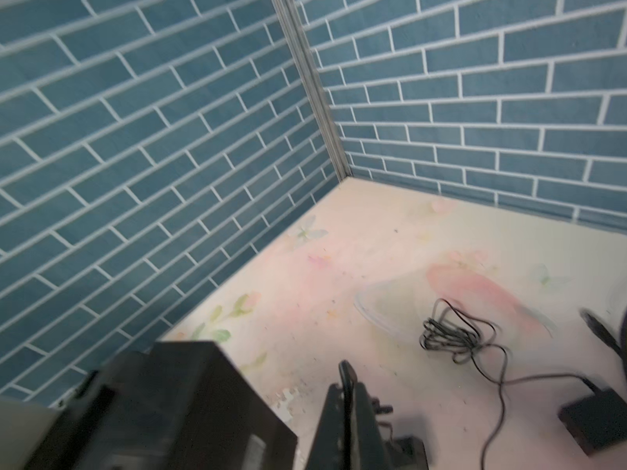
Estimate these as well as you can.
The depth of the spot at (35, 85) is 45.3 cm.
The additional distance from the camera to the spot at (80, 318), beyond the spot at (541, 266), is 21.4 cm.
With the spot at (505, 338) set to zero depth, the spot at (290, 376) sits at 9.2 cm.
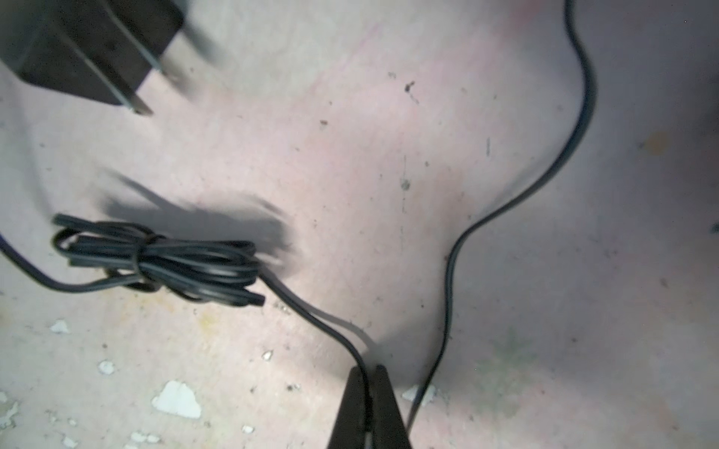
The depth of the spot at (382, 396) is 7.7 cm.
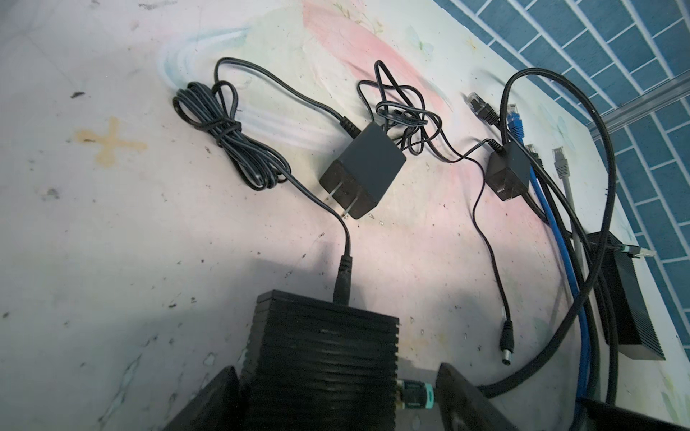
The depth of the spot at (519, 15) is 39.7 cm.
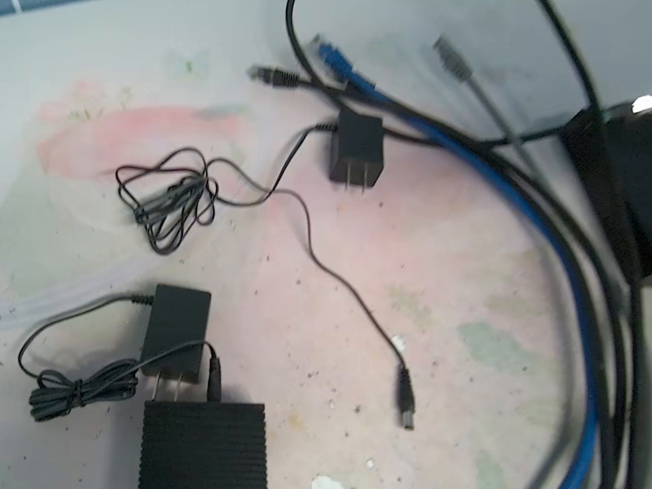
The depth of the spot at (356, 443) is 25.6 cm.
